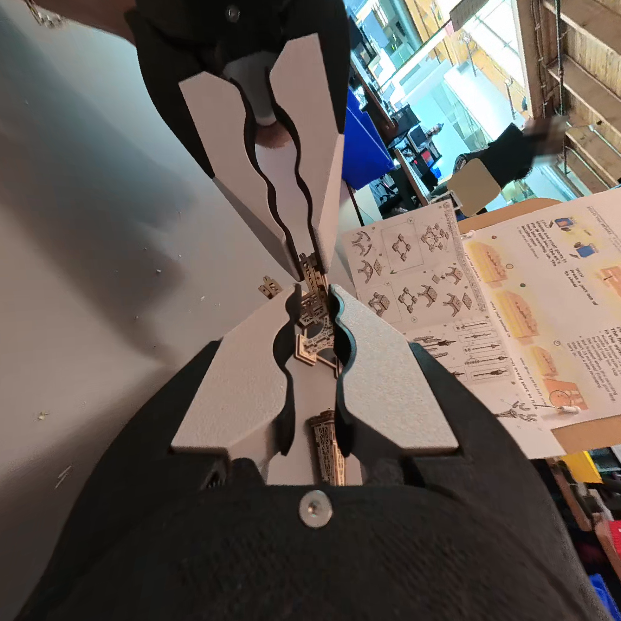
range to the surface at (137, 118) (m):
0.249
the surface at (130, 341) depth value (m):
0.164
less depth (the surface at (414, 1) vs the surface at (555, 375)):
surface at (555, 375)
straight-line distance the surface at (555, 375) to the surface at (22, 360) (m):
0.484
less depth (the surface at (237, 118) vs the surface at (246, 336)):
surface at (246, 336)
